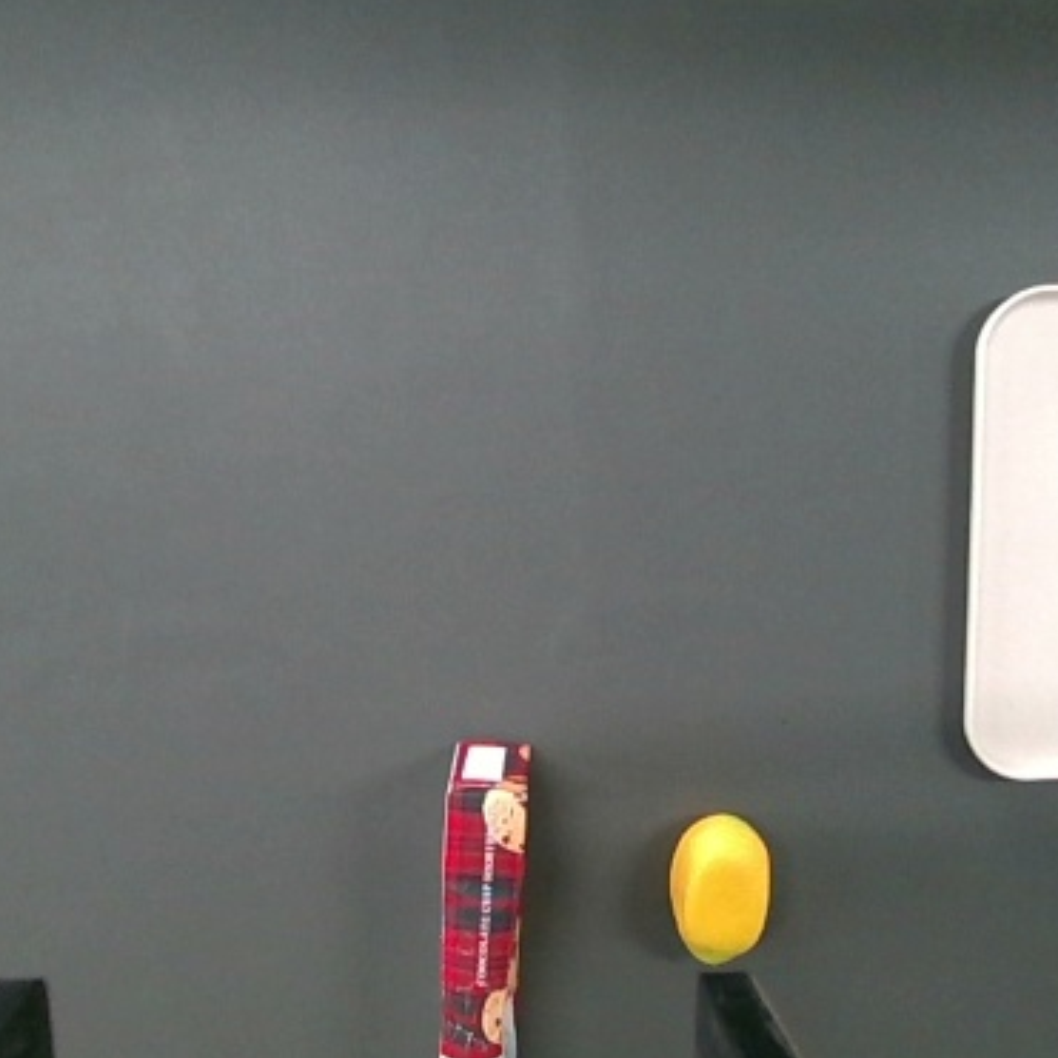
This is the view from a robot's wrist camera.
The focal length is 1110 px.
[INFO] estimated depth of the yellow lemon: 23.1in
